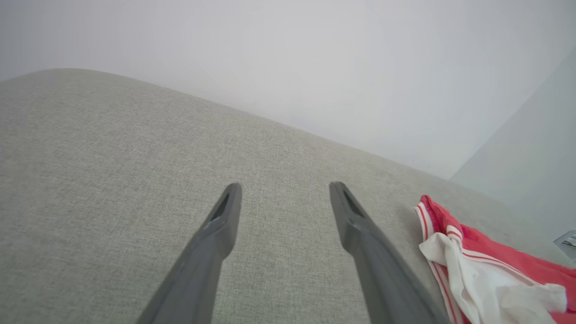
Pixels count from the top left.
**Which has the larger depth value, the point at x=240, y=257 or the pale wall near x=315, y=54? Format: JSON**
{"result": "pale wall near x=315, y=54"}

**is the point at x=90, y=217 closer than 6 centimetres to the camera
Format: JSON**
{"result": false}

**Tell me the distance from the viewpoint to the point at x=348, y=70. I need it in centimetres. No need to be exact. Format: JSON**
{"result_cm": 51}

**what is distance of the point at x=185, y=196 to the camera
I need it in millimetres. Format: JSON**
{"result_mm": 193}

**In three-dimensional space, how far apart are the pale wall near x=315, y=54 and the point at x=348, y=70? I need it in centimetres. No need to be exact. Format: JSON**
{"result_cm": 9}

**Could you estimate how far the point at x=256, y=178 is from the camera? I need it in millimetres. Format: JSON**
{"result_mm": 240}

